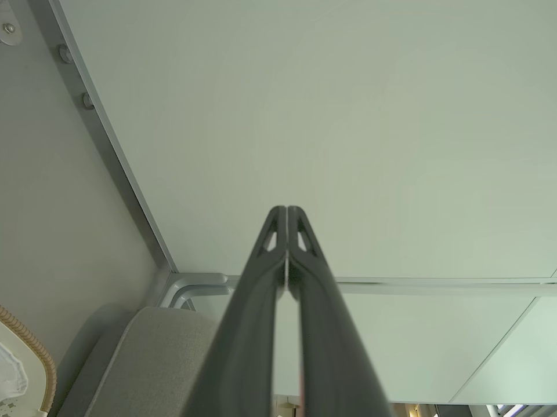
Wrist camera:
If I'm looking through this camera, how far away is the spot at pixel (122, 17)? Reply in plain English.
The distance from the camera to the spot at pixel (122, 17) is 46.7 cm.

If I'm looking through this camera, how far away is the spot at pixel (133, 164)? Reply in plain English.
The distance from the camera to the spot at pixel (133, 164) is 66.6 cm.

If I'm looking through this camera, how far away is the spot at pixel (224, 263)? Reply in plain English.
The distance from the camera to the spot at pixel (224, 263) is 88.1 cm.

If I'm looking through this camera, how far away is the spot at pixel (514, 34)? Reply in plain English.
The distance from the camera to the spot at pixel (514, 34) is 42.9 cm.

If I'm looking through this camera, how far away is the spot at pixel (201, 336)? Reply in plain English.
The distance from the camera to the spot at pixel (201, 336) is 60.9 cm.

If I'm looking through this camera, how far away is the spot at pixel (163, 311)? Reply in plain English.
The distance from the camera to the spot at pixel (163, 311) is 65.9 cm.

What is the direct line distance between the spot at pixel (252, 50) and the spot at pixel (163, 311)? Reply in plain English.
The distance of the spot at pixel (252, 50) from the spot at pixel (163, 311) is about 59.0 cm.

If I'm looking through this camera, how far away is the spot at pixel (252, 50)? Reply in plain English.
Along the camera's viewing axis, the spot at pixel (252, 50) is 48.8 cm out.

